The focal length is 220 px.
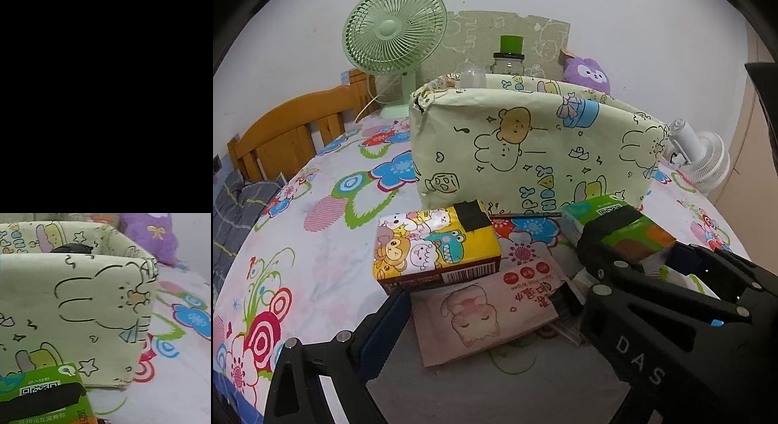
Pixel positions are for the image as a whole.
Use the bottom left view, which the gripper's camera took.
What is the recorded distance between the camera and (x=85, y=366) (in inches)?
5.55

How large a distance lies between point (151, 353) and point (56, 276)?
0.133 m

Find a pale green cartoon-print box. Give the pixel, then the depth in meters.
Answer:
(8, 309), 0.109 meters

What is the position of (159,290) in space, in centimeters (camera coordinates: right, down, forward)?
(8.7, -4.6, 34.6)

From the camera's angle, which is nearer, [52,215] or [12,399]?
[12,399]

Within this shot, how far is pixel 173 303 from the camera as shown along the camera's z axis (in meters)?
0.316

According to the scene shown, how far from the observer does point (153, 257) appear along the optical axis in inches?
4.69

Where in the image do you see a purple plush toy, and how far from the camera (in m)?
(148, 220), 0.481 m

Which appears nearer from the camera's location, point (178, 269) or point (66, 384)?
point (66, 384)

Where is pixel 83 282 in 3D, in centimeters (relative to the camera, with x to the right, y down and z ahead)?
(-1.0, -1.8, 10.7)

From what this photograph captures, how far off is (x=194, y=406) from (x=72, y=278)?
134mm

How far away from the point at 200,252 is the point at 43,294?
0.684m

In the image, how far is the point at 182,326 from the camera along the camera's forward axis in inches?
10.34

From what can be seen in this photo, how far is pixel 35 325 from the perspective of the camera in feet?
0.386

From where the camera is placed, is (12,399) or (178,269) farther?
(178,269)

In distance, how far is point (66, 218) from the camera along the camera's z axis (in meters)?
0.451

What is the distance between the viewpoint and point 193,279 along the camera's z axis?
446 millimetres

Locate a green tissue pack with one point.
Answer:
(44,410)

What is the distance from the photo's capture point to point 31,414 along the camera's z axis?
93mm

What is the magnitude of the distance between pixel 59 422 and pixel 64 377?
0.035m
